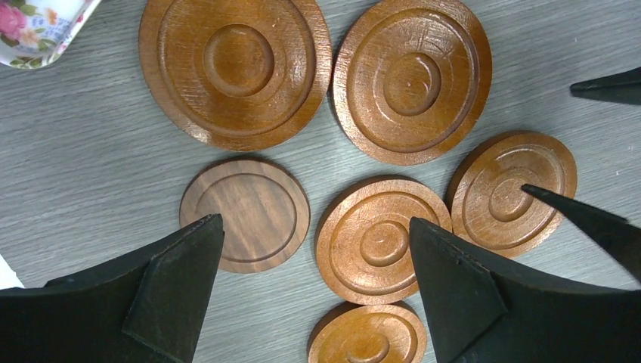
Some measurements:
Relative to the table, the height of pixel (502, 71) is 0 millimeters.
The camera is 219 millimeters above the table.
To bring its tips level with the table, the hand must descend 87 millimeters.
